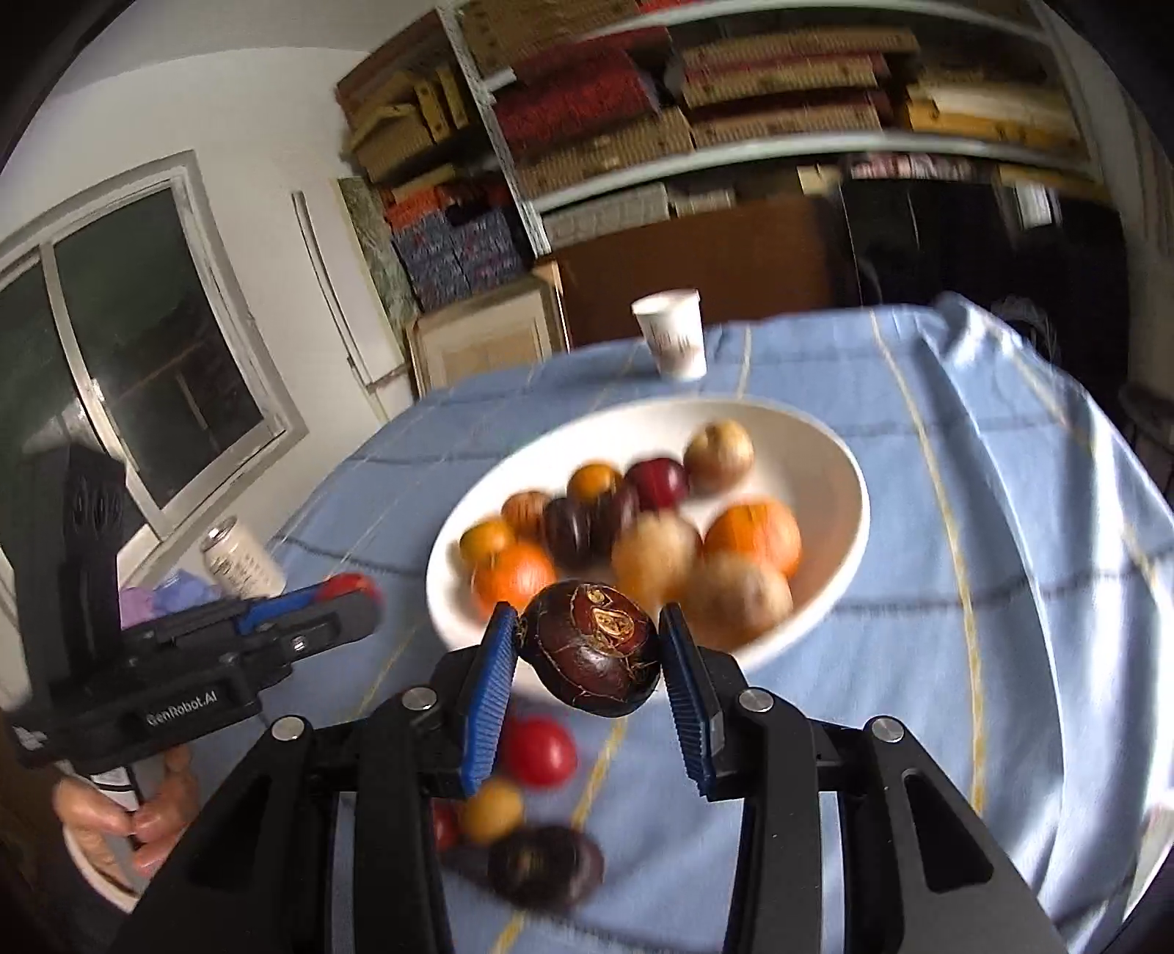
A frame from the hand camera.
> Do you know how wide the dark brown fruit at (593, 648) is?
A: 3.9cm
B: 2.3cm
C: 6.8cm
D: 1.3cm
A
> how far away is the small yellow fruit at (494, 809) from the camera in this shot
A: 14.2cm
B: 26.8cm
A
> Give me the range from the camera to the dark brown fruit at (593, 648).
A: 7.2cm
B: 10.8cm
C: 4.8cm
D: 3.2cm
B
